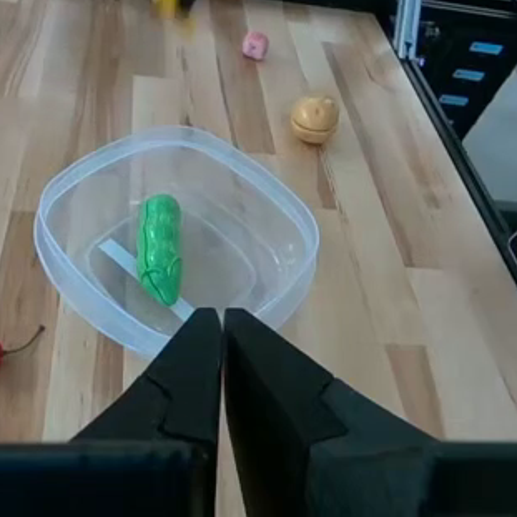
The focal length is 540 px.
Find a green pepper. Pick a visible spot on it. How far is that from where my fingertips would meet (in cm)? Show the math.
Where the fingertips would meet: at (230, 337), depth: about 11.0 cm
Green pepper: at (162, 246), depth: about 36.9 cm
Forward = object depth - fingertip depth = 36.9 - 11.0 = 25.9 cm
Right of the fingertips: about -2.3 cm
Down from the fingertips: about -1.7 cm
Total distance = sqrt(forward^2 + right^2 + down^2) = sqrt(25.9^2 + (-2.3)^2 + (-1.7)^2) = 26.1 cm
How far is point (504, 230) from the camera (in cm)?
46.6
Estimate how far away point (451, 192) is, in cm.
49.9
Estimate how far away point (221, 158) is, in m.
0.469
